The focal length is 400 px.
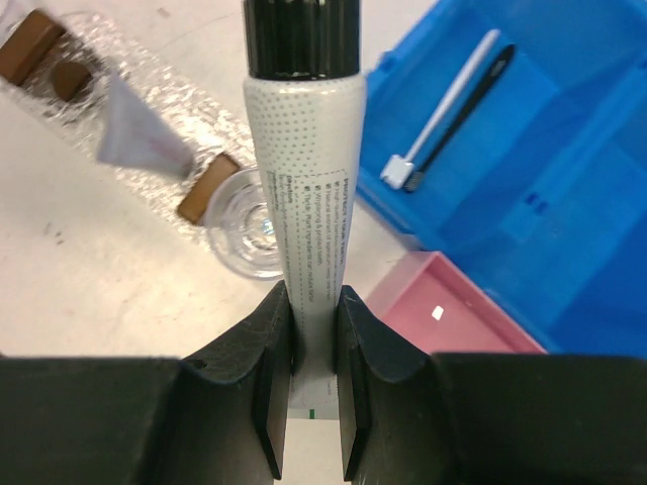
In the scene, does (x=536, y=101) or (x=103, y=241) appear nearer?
(x=103, y=241)

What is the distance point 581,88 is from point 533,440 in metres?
0.414

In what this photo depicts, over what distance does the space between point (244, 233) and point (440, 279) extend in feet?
0.609

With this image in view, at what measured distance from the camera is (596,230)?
0.403 m

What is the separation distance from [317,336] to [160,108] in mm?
329

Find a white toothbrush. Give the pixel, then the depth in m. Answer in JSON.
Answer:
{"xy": [445, 103], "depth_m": 0.379}

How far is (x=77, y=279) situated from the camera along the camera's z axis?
1.213 feet

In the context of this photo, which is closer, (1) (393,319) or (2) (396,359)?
(2) (396,359)

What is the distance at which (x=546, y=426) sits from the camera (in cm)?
3.0

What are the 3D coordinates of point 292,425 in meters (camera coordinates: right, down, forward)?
(-0.028, 0.179, 0.383)

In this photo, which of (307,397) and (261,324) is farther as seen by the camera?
(307,397)

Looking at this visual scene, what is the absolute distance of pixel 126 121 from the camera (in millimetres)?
217

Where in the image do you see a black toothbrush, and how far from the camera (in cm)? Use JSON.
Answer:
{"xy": [475, 93], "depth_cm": 38.6}

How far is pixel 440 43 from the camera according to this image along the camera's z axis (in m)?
0.388

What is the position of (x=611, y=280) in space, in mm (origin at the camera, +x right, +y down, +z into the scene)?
(280, 38, 380)

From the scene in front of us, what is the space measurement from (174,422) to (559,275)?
0.447 meters

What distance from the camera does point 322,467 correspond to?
15.20 inches

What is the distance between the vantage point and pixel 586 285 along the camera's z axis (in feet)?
1.312

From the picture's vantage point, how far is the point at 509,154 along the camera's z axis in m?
0.387
